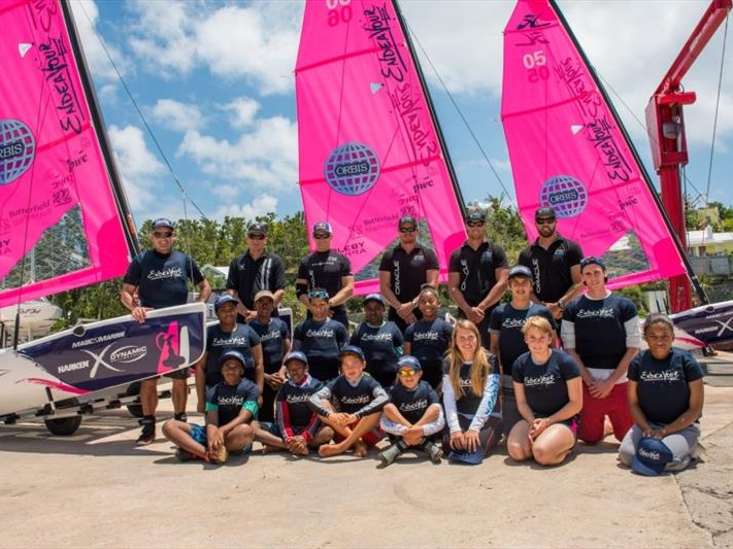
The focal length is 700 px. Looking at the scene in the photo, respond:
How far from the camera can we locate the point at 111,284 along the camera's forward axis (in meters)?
28.7

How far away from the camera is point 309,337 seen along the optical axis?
6406 mm

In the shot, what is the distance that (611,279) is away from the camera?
10.4 metres

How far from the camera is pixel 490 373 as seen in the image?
5507 mm

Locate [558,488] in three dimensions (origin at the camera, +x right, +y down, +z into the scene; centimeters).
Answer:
(121, 135, 445)

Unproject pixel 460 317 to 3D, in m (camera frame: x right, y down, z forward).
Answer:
(0.92, 0.42, 6.92)

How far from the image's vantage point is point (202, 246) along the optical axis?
39182mm

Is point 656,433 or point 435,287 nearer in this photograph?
point 656,433

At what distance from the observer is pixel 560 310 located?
249 inches

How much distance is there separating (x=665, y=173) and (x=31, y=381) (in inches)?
501

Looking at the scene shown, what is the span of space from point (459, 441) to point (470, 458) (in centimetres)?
15

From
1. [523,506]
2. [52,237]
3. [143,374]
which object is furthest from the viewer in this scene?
[52,237]

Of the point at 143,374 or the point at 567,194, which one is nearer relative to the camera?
the point at 143,374

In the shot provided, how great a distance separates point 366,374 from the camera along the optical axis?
6044 mm

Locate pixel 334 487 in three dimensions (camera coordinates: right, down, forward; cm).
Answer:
(-22, 146, 480)

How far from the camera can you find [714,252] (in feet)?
158

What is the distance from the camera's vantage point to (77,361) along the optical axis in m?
6.77

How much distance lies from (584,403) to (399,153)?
5150mm

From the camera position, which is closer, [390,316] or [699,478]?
[699,478]

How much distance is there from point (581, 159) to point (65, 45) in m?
7.38

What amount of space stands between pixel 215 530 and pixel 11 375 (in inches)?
159

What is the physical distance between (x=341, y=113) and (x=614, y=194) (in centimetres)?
421

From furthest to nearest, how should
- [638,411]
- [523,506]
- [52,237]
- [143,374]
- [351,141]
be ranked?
[351,141]
[52,237]
[143,374]
[638,411]
[523,506]
